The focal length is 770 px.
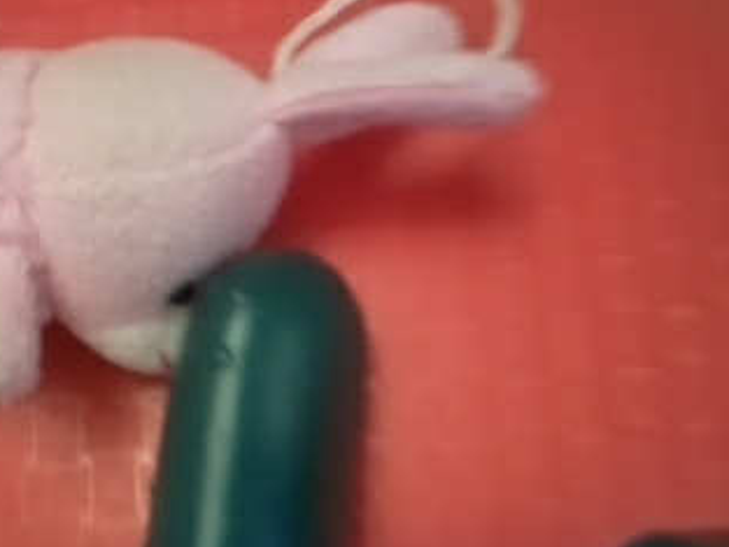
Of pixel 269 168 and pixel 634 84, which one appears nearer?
pixel 269 168

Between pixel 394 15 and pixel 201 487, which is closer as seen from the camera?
pixel 201 487

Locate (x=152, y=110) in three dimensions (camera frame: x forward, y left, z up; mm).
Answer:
(84, 23, 18)

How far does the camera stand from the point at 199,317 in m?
0.088

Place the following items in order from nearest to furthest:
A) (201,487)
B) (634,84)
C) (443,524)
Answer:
(201,487)
(443,524)
(634,84)

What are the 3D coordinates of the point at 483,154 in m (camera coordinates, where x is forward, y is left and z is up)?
(0.120, -0.018, 0.018)

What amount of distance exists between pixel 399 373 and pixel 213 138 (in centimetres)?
4.3

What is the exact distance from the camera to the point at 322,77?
0.091 m

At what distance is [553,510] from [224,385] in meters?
0.051

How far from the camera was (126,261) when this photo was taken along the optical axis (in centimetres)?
8.5

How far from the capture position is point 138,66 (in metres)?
0.086

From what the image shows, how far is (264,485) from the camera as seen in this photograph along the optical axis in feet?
0.261

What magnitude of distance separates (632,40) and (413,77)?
54mm

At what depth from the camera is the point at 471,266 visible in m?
0.115

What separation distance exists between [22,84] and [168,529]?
0.051 metres

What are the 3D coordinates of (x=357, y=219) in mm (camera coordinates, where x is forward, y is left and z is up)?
(116, 1, 8)

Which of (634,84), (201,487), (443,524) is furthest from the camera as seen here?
(634,84)

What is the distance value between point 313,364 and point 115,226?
0.026 meters

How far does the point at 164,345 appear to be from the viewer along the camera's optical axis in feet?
0.317

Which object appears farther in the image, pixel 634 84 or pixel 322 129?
pixel 634 84

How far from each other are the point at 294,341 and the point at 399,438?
0.029 metres

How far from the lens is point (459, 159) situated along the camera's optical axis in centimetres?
12.0

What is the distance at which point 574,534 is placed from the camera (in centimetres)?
10.3
